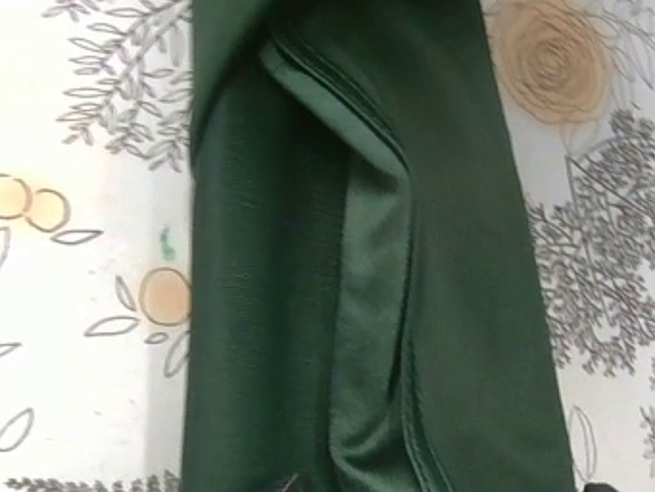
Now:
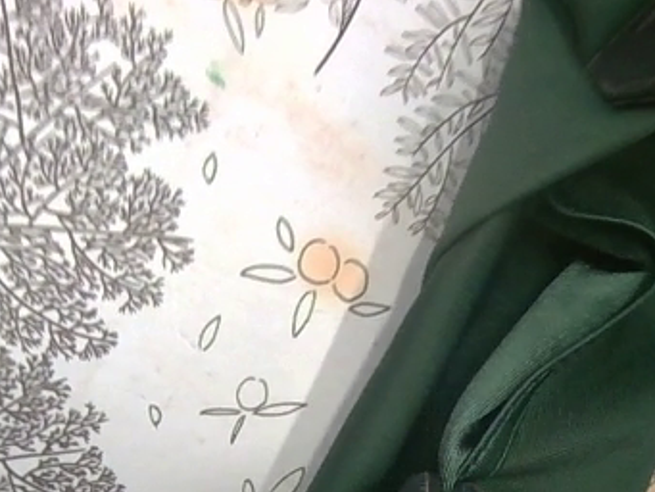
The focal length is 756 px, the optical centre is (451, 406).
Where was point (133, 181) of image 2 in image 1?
out of view
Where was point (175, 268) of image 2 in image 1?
out of view
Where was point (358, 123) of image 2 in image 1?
[22, 51]
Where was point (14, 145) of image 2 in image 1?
out of view
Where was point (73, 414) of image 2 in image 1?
out of view
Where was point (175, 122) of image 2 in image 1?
out of view
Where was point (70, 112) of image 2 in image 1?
out of view
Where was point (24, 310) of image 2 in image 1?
out of view
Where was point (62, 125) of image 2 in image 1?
out of view
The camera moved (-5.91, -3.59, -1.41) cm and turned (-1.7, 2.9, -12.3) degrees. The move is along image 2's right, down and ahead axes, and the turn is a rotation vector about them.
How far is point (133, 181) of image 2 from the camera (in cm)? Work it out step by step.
Same point in image 1: out of view, so can't triangulate
Depth ~ 14.3 cm
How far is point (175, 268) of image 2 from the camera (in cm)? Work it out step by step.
Same point in image 1: out of view, so can't triangulate
Depth ~ 14.8 cm
